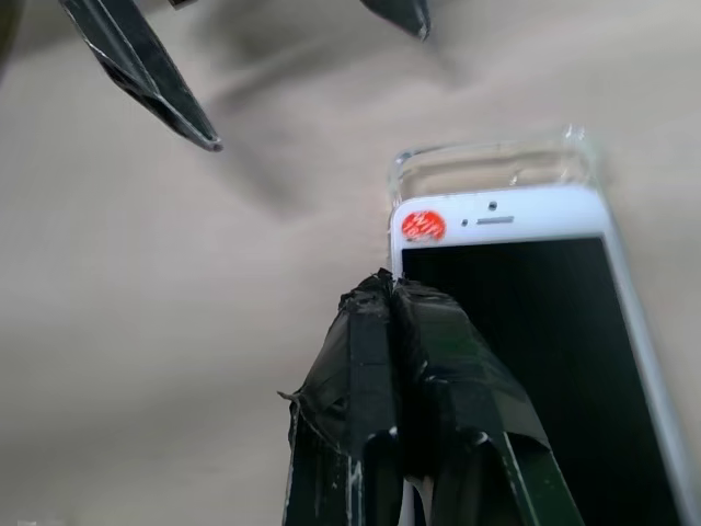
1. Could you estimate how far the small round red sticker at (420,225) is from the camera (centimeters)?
About 12.9 cm
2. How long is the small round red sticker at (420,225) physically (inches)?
About 0.5 in
